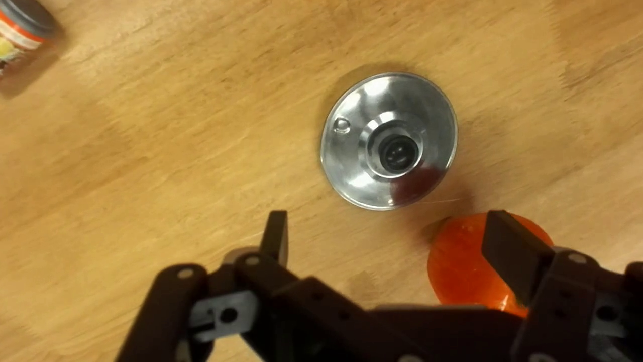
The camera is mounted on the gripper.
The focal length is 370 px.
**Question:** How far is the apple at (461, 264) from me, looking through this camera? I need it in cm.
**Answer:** 21 centimetres

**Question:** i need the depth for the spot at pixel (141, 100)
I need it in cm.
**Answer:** 22 centimetres

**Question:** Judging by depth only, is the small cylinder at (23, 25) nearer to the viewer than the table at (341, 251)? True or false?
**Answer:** true

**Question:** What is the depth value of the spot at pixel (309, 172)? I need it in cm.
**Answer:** 25 centimetres

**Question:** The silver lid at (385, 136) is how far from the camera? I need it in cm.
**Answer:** 23 centimetres

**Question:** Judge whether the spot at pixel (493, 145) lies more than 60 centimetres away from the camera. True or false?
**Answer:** false

